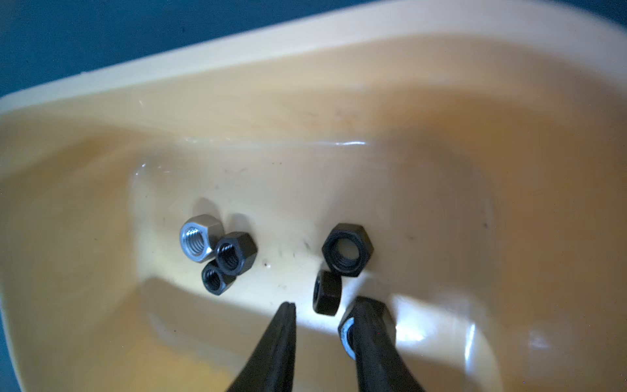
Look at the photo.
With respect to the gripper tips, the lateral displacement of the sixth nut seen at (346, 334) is 1.2 cm right.
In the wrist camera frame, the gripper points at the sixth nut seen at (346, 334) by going down.
